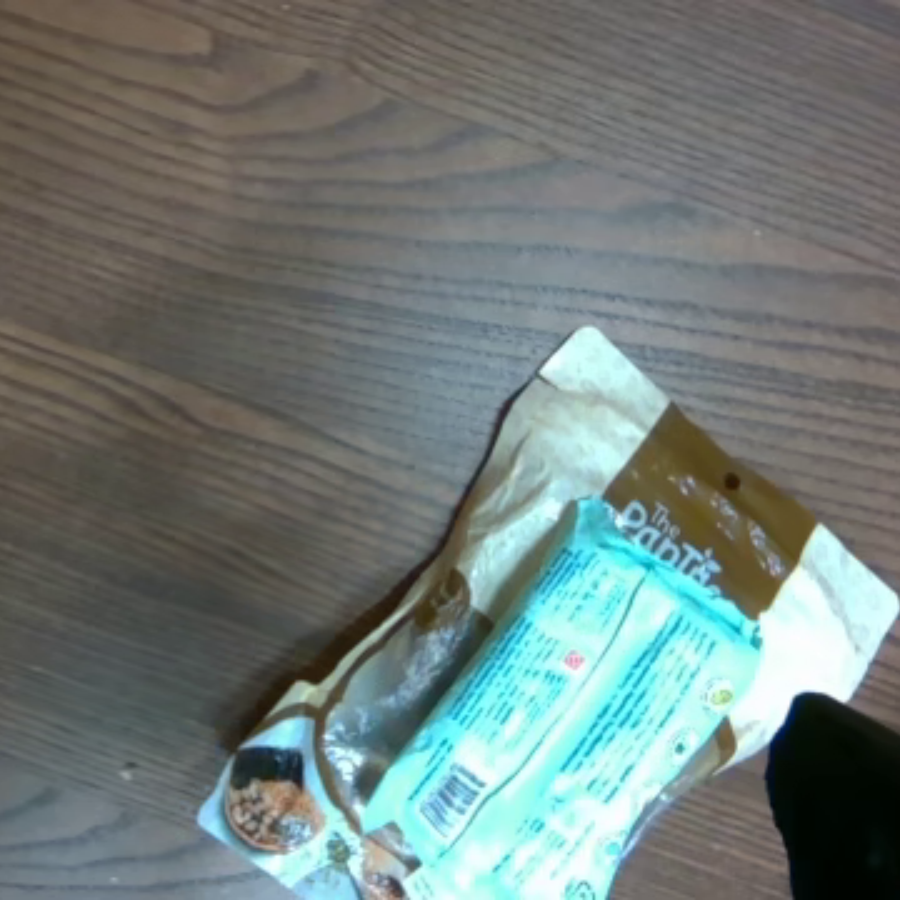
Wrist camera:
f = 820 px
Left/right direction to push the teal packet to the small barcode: left.
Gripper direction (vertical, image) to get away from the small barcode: up.
